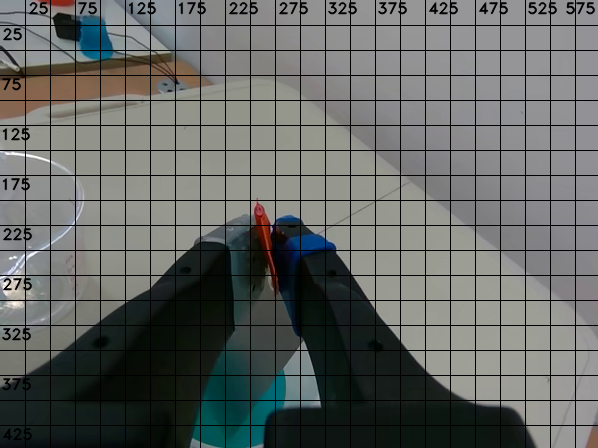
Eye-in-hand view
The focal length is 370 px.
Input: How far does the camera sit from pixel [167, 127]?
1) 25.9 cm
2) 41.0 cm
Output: 2)
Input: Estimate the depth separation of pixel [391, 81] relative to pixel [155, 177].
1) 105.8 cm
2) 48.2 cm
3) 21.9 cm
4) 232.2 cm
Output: 3)
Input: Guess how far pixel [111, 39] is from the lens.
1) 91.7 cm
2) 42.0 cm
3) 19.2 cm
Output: 1)
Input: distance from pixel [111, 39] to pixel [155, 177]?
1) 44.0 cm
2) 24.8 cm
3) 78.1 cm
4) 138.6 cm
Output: 3)
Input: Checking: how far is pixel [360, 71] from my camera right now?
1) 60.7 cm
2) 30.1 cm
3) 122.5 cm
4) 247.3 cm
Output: 1)
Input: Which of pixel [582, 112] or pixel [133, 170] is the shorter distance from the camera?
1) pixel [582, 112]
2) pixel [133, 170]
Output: 2)
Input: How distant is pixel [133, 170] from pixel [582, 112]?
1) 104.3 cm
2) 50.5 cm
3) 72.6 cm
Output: 2)
